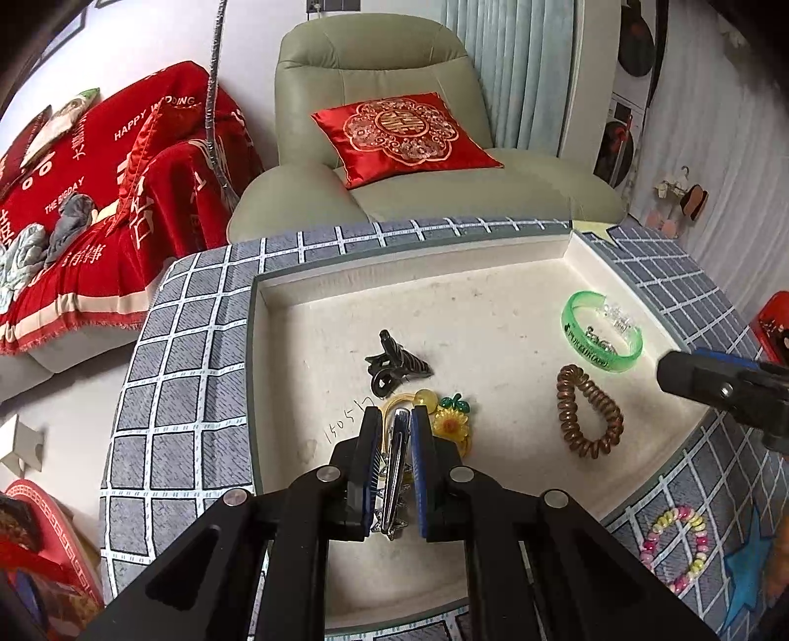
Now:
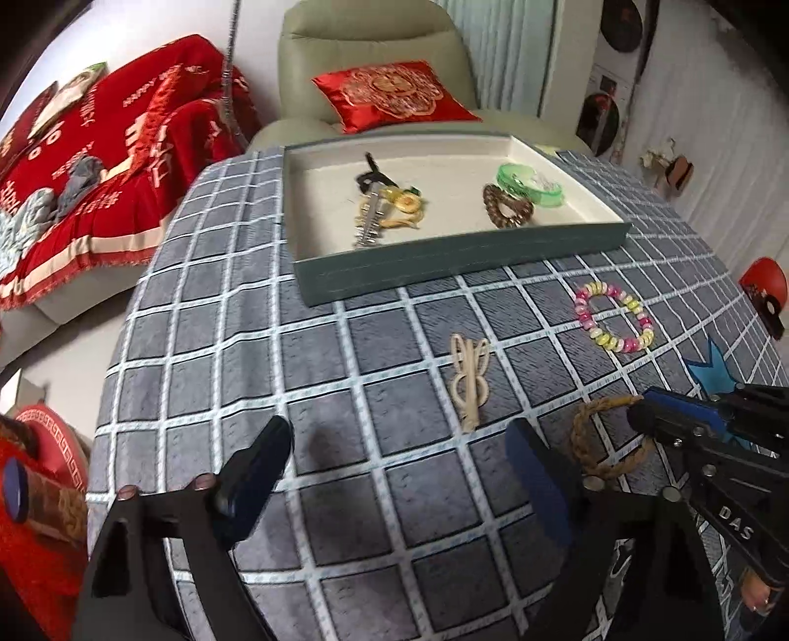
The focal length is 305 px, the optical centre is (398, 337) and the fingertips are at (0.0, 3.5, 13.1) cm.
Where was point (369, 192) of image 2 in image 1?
[387, 395]
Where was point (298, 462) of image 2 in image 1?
out of view
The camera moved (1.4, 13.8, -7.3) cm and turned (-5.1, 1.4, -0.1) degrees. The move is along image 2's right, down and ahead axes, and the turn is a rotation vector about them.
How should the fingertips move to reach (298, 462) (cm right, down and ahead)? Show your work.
In image 1: out of view, so can't triangulate
Estimated depth ≈ 12.2 cm
Right of the camera ≈ -4.4 cm
Down from the camera ≈ 5.6 cm
From the fingertips = (right, down, depth) − fingertips = (-4.4, 5.6, 12.2) − (0.0, 3.5, 13.1) = (-4.4, 2.1, -0.9) cm
If I closed now, would that point be between the fingertips? no
